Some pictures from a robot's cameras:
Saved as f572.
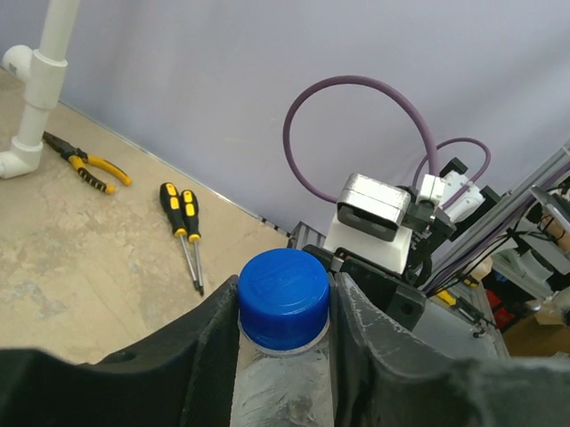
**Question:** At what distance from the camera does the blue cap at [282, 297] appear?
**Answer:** approximately 120 millimetres

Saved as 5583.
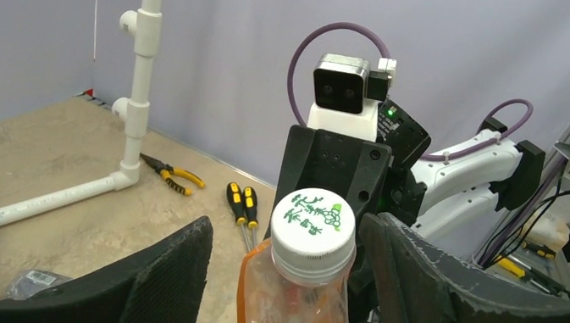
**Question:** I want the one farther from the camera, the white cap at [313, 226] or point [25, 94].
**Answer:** point [25, 94]

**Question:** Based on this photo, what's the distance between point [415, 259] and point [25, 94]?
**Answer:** approximately 947 millimetres

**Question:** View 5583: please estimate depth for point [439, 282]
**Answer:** approximately 77 millimetres

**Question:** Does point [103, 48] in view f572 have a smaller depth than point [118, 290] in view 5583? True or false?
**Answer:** false

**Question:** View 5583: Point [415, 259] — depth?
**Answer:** approximately 92 millimetres

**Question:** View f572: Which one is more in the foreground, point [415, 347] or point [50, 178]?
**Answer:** point [415, 347]

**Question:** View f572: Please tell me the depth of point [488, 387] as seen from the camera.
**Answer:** approximately 31 millimetres

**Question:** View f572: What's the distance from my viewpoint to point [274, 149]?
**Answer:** approximately 739 millimetres

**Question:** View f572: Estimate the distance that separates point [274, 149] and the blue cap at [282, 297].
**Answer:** approximately 637 millimetres

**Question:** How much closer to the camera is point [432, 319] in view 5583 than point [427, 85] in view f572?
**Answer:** 548 millimetres

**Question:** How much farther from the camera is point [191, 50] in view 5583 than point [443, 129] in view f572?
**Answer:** 182 millimetres

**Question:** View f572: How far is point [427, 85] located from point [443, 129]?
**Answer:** approximately 84 millimetres

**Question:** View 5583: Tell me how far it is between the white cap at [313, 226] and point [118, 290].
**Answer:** approximately 65 millimetres

